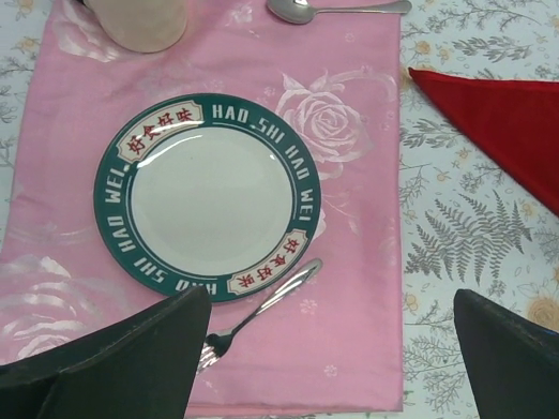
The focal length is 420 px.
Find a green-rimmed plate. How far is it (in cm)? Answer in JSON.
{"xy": [209, 196], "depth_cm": 39.5}
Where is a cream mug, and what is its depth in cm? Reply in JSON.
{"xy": [134, 13], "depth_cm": 36.6}
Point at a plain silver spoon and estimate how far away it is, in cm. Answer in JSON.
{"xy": [291, 8], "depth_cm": 44.8}
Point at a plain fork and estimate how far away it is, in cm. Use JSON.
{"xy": [262, 310], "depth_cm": 38.5}
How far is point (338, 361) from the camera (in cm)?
38.9
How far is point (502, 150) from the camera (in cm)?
47.9
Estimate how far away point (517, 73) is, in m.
0.511
